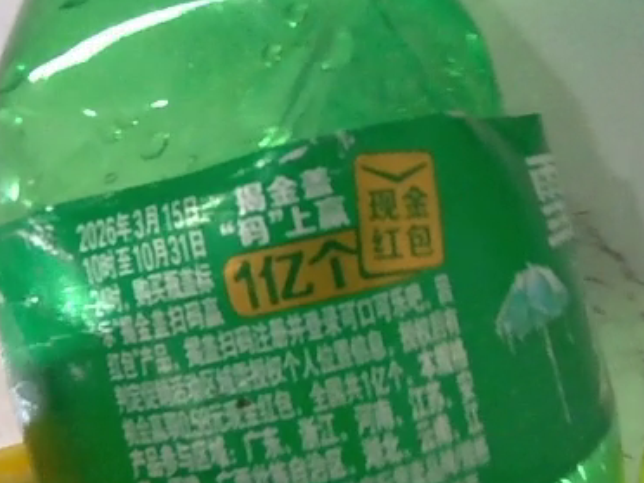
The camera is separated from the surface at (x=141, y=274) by 59 mm.
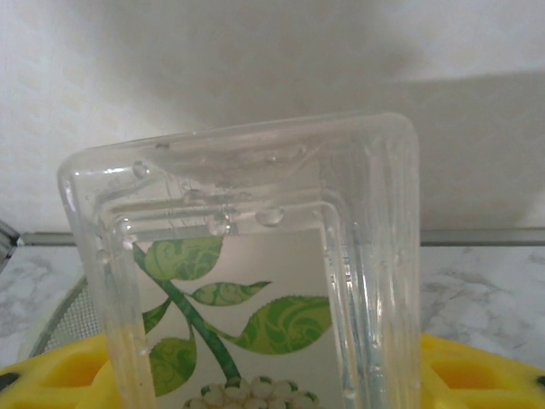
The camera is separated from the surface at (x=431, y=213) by 541 mm.
